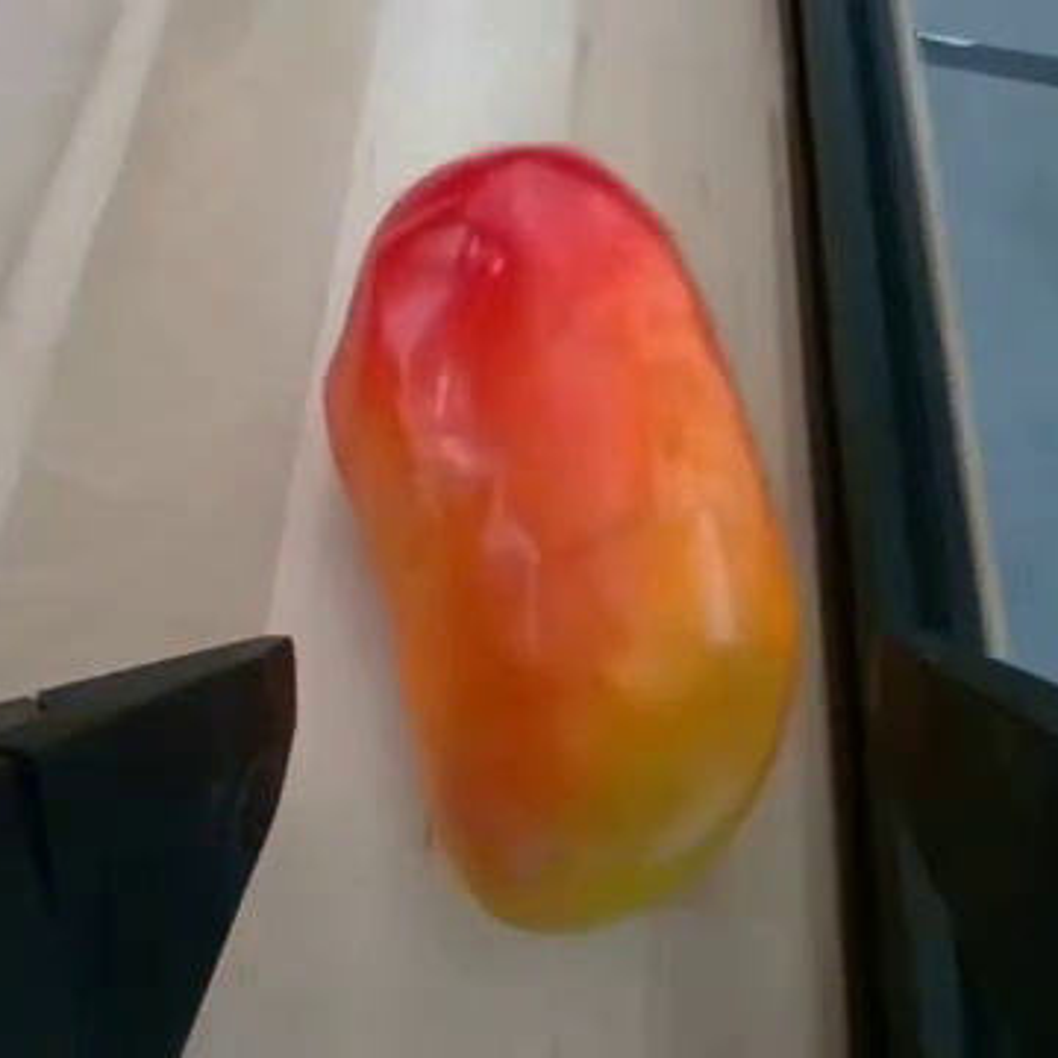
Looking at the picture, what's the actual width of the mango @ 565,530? 5 centimetres.
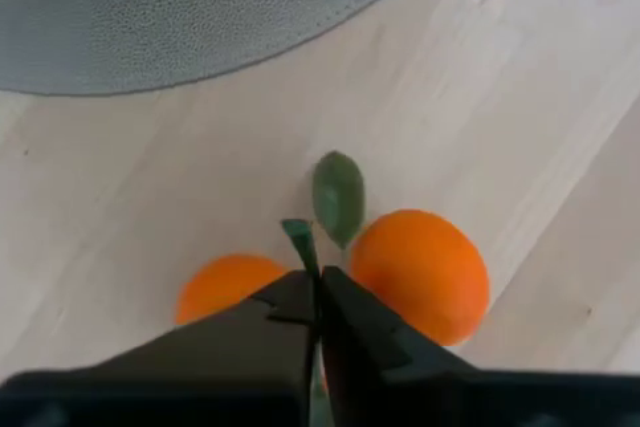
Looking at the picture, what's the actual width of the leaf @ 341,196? 2 centimetres.
